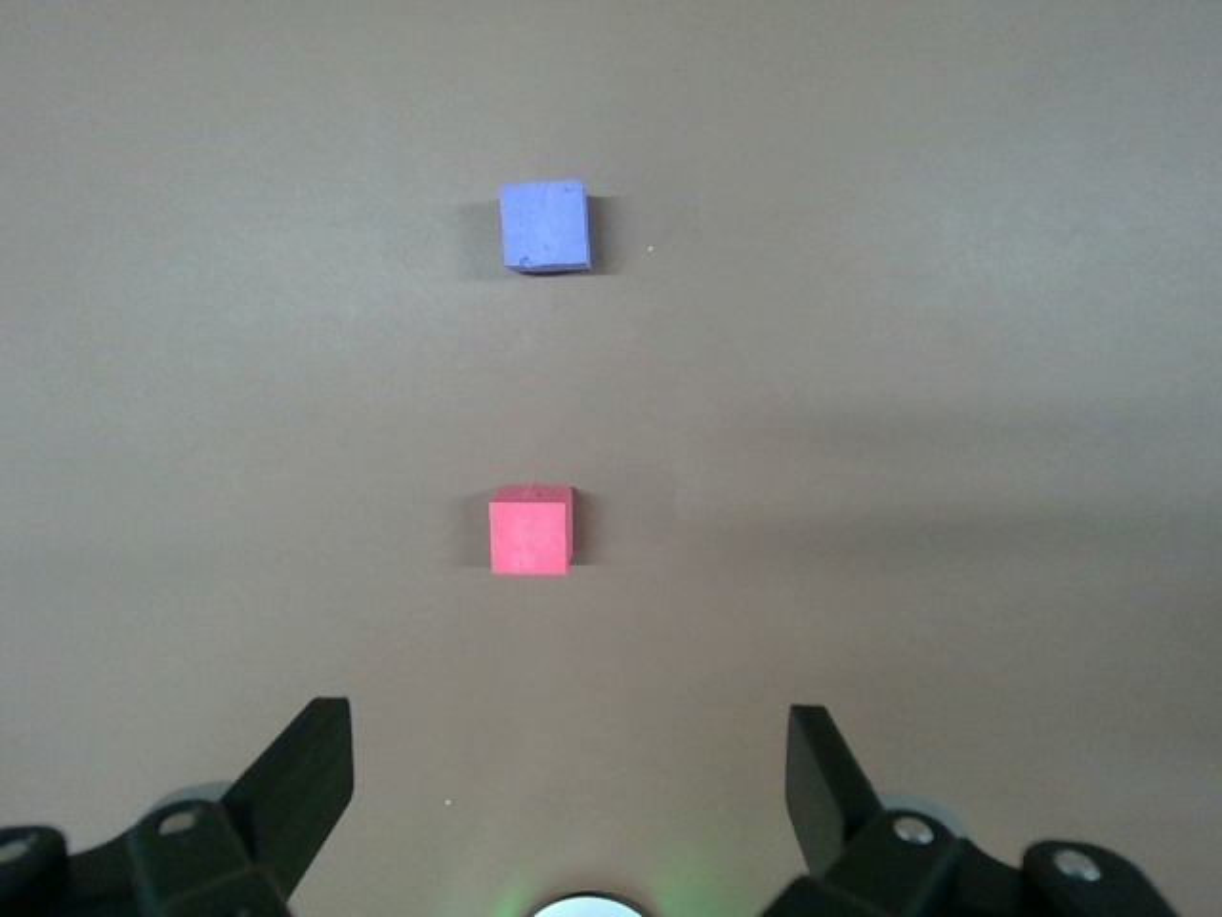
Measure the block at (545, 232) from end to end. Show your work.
Physical size ≈ 6.4 cm
Edges: (542, 181), (548, 273)
Size in pixels = √((548 - 542)² + (273 - 181)²) = 92 px
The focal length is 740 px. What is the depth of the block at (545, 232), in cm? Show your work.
Distance from the camera = focal length × physical size / size in pixels = 740 × 6.4 / 92 = 51.5 cm
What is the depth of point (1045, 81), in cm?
56.9
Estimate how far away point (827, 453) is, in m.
0.624
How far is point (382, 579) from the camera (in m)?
0.650
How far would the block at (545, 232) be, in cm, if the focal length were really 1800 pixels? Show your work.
Distance from the camera = focal length × physical size / size in pixels = 1800 × 6.4 / 92 = 125.2 cm
